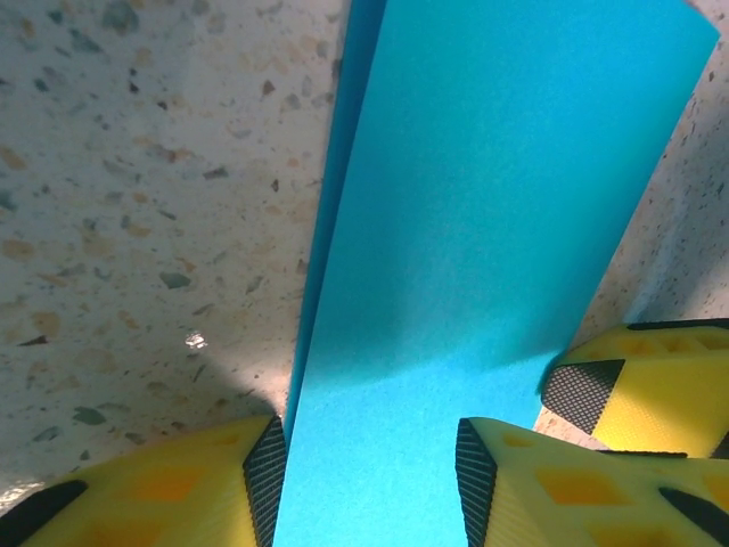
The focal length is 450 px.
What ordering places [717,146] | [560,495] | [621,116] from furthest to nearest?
1. [717,146]
2. [621,116]
3. [560,495]

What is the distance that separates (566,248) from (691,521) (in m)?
0.073

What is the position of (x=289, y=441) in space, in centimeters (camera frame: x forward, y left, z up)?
(9.5, 1.6, -3.6)

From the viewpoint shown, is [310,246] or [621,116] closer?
[310,246]

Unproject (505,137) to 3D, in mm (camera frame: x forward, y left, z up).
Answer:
(89, -28, 27)

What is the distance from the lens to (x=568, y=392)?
0.460ft

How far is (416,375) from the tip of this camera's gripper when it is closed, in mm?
20

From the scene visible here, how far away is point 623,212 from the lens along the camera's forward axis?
0.123 meters

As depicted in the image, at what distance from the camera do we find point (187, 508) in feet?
0.185

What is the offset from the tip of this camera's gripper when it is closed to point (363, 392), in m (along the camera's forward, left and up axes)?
(0.006, 0.001, 0.007)

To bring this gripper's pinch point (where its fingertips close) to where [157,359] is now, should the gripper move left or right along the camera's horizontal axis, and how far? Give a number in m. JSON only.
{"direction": "left", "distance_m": 0.035}

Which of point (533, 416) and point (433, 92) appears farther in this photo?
point (533, 416)

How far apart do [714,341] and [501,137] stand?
0.109 m

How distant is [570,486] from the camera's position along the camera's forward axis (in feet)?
0.210

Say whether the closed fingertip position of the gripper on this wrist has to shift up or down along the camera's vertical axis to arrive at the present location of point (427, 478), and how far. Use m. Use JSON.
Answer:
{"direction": "down", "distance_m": 0.026}

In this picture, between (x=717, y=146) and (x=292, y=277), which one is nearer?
(x=292, y=277)

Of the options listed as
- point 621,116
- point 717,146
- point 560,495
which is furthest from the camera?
point 717,146

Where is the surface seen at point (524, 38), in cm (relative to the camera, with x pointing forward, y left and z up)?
(8.1, -2.9, 4.3)

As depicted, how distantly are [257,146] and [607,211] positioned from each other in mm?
97

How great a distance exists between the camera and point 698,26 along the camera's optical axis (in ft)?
0.343

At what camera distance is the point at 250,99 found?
0.062 meters

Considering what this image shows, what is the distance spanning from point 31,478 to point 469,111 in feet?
0.317

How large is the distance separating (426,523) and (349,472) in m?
0.052

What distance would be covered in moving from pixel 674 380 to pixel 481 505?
94 millimetres

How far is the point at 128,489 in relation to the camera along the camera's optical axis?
0.200 feet

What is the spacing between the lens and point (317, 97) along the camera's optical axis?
6.7 cm

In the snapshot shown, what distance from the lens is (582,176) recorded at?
10.6 cm
